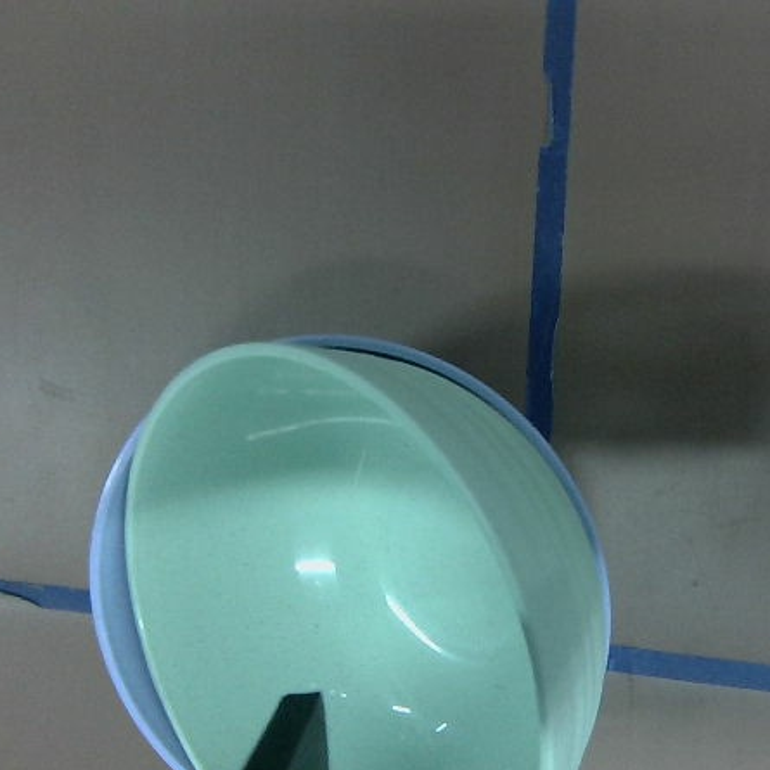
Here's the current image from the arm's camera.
How far in front of the end effector tip, along its axis, is the green bowl at pixel (350, 532)?
12.6 cm more.
Relative to the gripper, how far over to the left or right is the green bowl at pixel (350, 532)?
That's 6.8 cm left.
Where does the green bowl at pixel (350, 532) lie vertically with respect to the gripper's line of approach, according to the wrist camera?
Should be 0.3 cm up.
